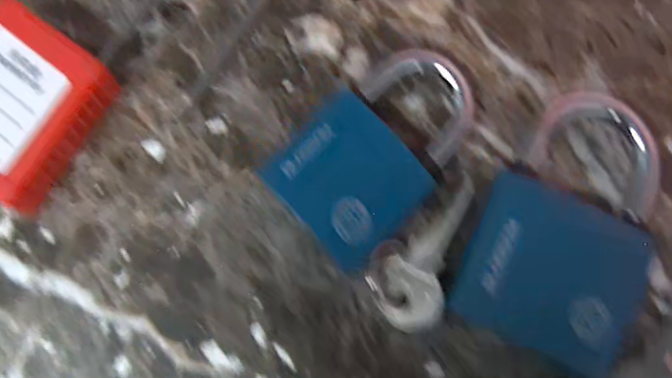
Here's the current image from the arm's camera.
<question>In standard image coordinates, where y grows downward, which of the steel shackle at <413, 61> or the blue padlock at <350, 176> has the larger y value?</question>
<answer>the blue padlock</answer>
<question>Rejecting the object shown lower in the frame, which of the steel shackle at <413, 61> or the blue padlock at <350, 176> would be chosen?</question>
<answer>the steel shackle</answer>
